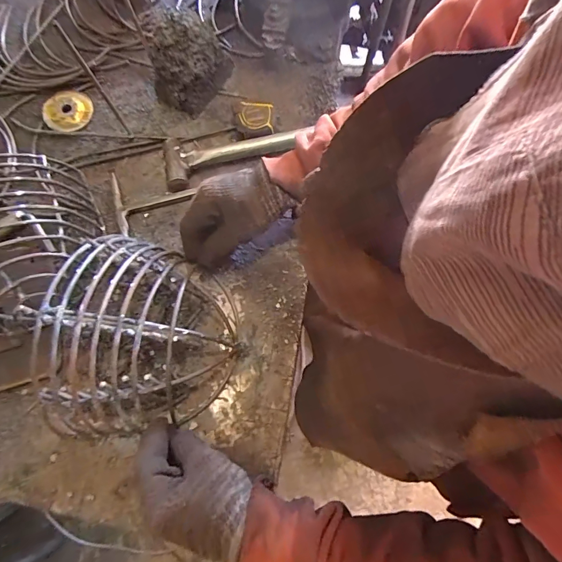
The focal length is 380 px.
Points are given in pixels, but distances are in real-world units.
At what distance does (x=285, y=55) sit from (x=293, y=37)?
5.2cm

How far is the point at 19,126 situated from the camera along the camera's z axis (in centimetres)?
56.3

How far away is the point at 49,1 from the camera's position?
0.599 m

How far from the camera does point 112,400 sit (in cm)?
37.4

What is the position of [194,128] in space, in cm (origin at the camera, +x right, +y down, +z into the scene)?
(-13.0, -22.9, 56.3)

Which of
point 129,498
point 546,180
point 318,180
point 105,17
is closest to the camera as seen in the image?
point 546,180

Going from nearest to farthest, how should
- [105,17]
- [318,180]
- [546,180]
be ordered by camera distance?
[546,180]
[318,180]
[105,17]

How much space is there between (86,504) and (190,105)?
54.7cm

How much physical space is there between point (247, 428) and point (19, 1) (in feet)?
2.553

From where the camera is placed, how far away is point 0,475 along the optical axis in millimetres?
422

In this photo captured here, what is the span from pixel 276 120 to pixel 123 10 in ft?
1.153

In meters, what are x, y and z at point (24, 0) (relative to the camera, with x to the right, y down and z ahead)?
(-0.432, -0.472, 0.634)

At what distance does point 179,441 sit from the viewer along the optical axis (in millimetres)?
375

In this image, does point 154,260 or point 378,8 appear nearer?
point 154,260

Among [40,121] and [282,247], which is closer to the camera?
[282,247]

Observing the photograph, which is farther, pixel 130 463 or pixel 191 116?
pixel 191 116

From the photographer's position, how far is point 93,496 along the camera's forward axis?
410 millimetres

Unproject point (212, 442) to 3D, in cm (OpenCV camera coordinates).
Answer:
(-7.7, 18.2, 42.4)

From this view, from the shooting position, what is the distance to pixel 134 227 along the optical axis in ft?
1.718

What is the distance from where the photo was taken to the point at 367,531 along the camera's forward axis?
0.309 m

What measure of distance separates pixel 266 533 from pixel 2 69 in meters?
0.718

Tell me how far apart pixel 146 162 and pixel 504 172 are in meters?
0.527

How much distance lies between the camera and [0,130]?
1.842 ft
